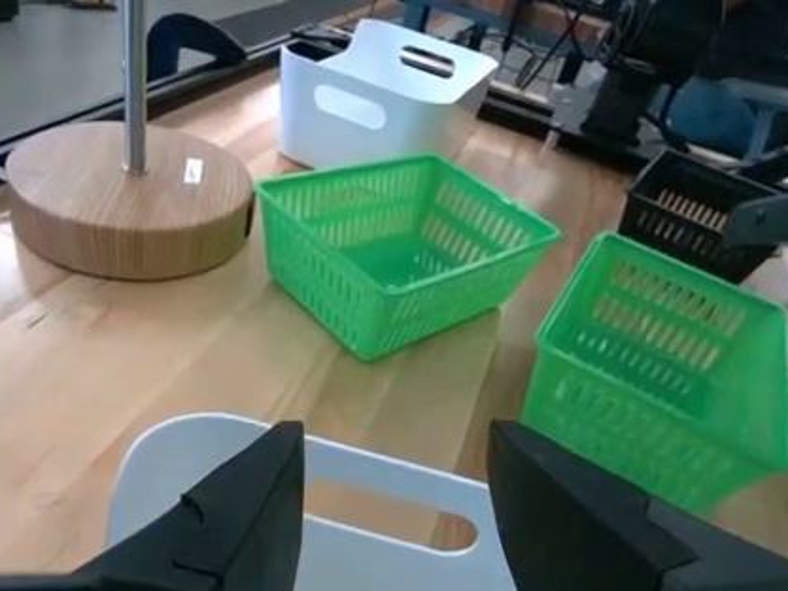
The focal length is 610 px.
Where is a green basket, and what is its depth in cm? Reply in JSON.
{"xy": [405, 248], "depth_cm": 43.1}
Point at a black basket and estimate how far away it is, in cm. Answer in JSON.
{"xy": [686, 195], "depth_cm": 55.0}
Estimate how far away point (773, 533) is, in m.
0.296
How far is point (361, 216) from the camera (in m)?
0.400
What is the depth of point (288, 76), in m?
0.453
